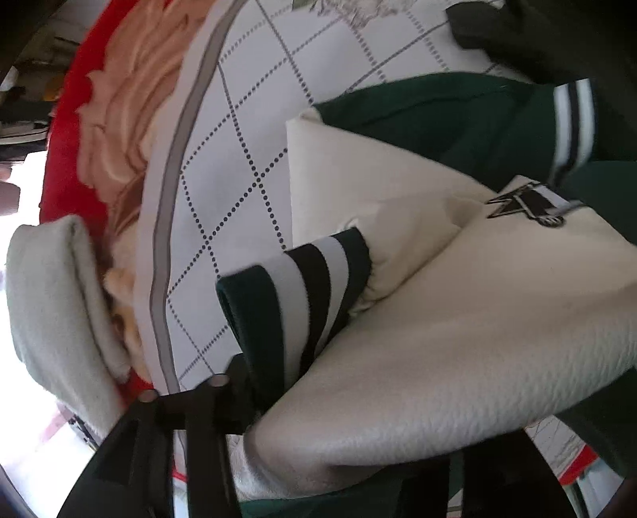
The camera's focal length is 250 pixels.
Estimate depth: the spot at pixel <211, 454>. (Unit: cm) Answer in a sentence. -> The spot at pixel <211, 454> sits 4.7 cm from the camera.
